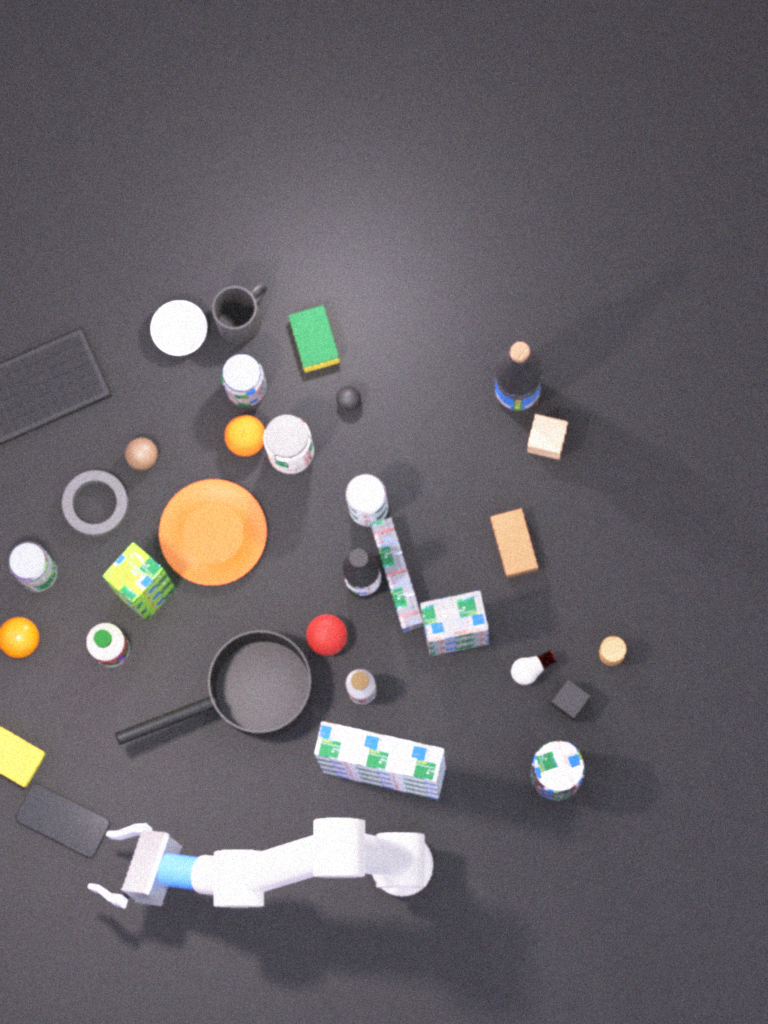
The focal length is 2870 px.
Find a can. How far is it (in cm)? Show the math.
Location: (32, 566)
Edges: (18, 580), (46, 553)
Apparent span = √((46 − 18)² + (580 − 553)²) = 39 px
True span ≈ 6.4 cm
Depth = focal length × true span ÷ apparent span = 2870 × 6.4 ÷ 39 = 471.0 cm
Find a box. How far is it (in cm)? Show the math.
Location: (455, 623)
Edges: (424, 629), (485, 617)
Apparent span = √((485 − 424)² + (629 − 617)²) = 62 px
True span ≈ 10.1 cm
Depth = focal length × true span ÷ apparent span = 2870 × 10.1 ÷ 62 = 467.5 cm
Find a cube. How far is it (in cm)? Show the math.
Location: (570, 700)
Edges: (561, 712), (579, 688)
Apparent span = √((579 − 561)² + (712 − 688)²) = 30 px
True span ≈ 5.0 cm
Depth = focal length × true span ÷ apparent span = 2870 × 5.0 ÷ 30 = 478.3 cm
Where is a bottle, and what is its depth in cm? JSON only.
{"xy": [361, 686], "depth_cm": 469.0}
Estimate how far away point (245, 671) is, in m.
4.821
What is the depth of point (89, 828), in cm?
477.4
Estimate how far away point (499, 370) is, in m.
4.707
